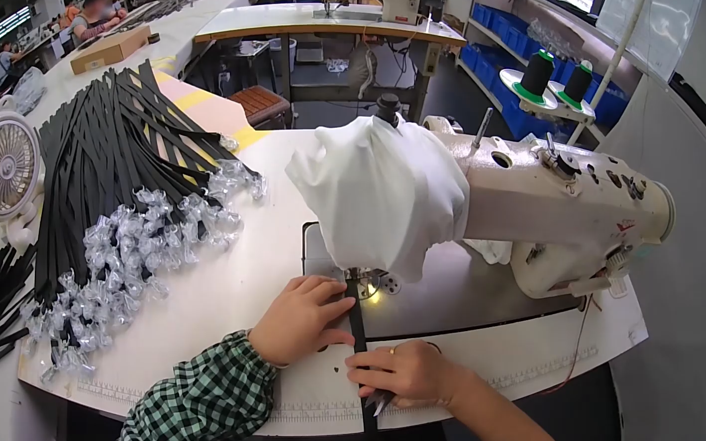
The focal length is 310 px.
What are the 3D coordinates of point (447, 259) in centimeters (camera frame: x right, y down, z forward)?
(14.3, 5.7, 44.6)

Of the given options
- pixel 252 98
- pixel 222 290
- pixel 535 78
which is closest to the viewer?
pixel 222 290

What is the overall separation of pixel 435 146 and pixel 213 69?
2.228 meters

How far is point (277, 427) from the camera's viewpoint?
0.913 ft

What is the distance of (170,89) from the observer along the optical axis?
0.699 meters

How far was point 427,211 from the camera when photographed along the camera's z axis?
19.6cm

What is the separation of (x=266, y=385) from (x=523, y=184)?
318 millimetres

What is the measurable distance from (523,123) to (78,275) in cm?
225.9

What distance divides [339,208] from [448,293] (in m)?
0.256

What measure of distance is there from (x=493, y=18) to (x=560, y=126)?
3.993ft

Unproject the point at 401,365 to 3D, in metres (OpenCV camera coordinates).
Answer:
(0.051, 0.148, 0.286)

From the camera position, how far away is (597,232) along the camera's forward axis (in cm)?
29.0

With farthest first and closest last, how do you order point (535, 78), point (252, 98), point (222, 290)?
1. point (252, 98)
2. point (535, 78)
3. point (222, 290)

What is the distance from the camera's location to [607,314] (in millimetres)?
416

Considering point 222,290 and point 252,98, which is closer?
point 222,290

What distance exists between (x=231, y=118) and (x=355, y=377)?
1.873 ft

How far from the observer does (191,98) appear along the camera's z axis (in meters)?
0.662

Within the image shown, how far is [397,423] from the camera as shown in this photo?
29.9 centimetres

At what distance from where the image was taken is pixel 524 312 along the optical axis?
0.415 metres

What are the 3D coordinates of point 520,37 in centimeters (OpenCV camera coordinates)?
(123.5, -134.7, 169.3)

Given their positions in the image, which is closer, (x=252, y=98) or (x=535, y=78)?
(x=535, y=78)

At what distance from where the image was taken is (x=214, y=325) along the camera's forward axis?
0.342 m
